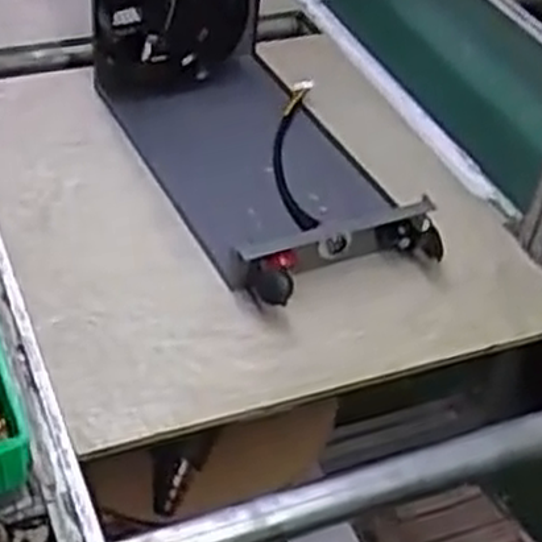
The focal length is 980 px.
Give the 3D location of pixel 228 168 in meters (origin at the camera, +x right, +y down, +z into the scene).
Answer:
(-0.055, -0.133, 1.260)

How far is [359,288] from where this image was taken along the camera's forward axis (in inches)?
44.86

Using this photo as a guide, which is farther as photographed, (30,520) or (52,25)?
(52,25)

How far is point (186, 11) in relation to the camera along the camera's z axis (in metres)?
1.352

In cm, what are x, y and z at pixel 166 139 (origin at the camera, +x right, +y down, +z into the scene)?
(-14.1, -17.9, 131.6)

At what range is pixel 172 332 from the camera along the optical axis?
41.78 inches

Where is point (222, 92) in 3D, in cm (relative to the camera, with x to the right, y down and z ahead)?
(-7.1, -25.7, 140.6)

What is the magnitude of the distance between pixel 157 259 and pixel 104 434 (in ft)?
0.848

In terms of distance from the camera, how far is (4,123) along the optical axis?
1328 millimetres

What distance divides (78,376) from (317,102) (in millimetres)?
575

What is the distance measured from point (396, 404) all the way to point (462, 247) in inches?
10.04

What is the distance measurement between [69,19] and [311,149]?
1.512 feet

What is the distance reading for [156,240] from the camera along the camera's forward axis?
1162 mm

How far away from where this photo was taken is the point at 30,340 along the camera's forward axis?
1039 millimetres

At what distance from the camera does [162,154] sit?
4.217 ft

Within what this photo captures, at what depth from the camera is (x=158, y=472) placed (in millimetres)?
1166

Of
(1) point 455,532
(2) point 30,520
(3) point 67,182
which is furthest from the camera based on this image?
(1) point 455,532

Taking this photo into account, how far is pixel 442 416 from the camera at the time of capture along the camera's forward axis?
4.378ft

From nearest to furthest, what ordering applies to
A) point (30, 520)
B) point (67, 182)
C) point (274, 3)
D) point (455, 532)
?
point (30, 520) < point (67, 182) < point (455, 532) < point (274, 3)

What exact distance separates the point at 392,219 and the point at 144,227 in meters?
0.295

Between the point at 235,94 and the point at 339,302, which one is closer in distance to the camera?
the point at 339,302

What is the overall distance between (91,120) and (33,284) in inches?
12.88

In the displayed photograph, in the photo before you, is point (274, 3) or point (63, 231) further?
point (274, 3)
